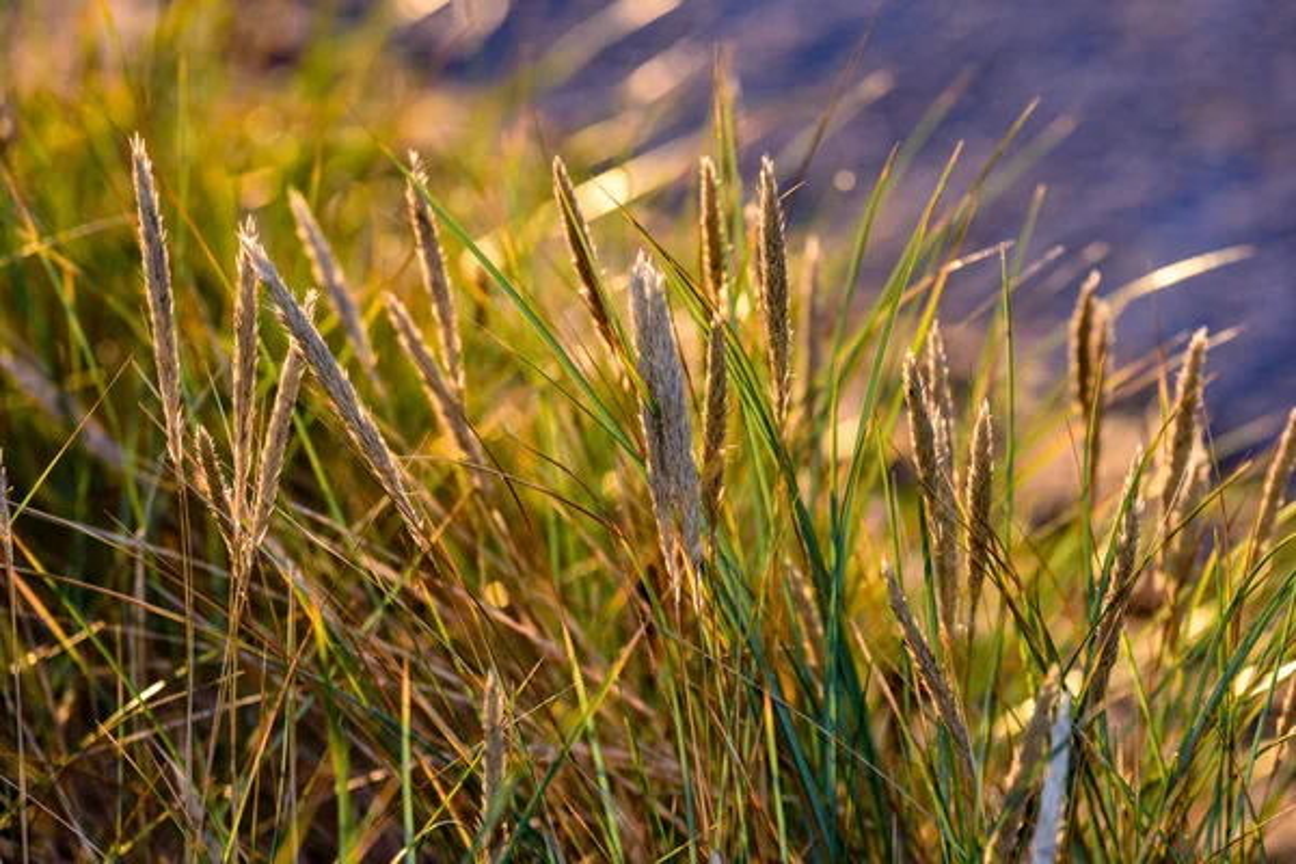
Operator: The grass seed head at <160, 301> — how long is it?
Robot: 0.158 m
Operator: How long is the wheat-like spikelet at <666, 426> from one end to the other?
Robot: 0.157 m
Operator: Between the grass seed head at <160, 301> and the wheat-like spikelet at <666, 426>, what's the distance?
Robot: 0.255 m
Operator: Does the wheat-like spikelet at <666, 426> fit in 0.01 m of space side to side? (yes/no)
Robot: no
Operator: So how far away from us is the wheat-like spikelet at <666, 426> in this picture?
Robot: 0.958 m
